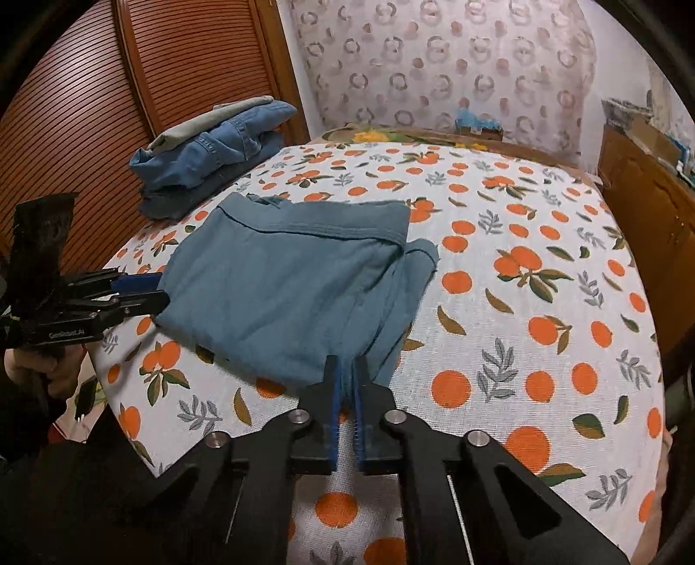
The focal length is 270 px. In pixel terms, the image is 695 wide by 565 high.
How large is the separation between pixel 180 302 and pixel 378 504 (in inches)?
7.58

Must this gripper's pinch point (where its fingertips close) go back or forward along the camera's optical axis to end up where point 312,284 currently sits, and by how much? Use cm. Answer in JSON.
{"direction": "forward", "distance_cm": 4.5}

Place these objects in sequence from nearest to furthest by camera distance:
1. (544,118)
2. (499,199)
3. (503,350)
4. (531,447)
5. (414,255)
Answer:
1. (531,447)
2. (503,350)
3. (414,255)
4. (499,199)
5. (544,118)

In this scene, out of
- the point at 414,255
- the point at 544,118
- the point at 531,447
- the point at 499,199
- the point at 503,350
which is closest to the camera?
the point at 531,447

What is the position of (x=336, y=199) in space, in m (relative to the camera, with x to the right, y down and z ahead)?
(-0.008, -0.107, 0.279)

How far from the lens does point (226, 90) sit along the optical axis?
0.834 meters

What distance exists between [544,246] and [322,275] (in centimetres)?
18.9

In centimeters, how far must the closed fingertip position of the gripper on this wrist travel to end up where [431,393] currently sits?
4.7

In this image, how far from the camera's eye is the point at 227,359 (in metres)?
0.167

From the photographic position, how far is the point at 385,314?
0.158 metres

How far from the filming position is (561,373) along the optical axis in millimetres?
119

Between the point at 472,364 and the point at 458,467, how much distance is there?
0.280ft

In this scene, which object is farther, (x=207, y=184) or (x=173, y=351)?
(x=207, y=184)

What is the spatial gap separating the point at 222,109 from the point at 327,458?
0.485 metres

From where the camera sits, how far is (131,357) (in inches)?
7.54

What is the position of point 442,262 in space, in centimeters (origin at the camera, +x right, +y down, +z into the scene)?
(7.2, -2.7, 19.2)

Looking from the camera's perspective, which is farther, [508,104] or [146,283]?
[508,104]

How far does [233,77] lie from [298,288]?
1257mm

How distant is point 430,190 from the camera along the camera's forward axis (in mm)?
266

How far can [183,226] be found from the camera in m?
0.323

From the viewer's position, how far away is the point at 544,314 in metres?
0.147

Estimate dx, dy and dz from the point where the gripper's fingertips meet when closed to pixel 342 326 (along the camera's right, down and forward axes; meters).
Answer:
(-0.002, -0.021, 0.026)

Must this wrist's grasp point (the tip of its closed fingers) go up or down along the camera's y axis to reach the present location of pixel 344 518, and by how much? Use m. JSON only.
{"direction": "down", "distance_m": 0.074}

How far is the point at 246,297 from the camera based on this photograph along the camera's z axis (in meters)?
0.179

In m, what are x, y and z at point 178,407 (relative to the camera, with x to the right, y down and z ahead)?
(-0.115, 0.074, 0.154)

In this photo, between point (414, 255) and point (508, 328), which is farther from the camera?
point (414, 255)

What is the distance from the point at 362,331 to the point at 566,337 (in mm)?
135
